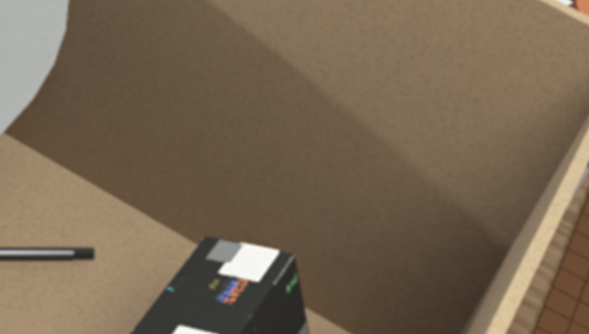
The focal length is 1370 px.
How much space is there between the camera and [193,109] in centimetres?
60.8

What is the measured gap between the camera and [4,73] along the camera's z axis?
481 millimetres

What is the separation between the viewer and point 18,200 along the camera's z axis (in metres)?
0.651

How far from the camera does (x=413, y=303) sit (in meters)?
0.619

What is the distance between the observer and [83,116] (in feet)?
2.111
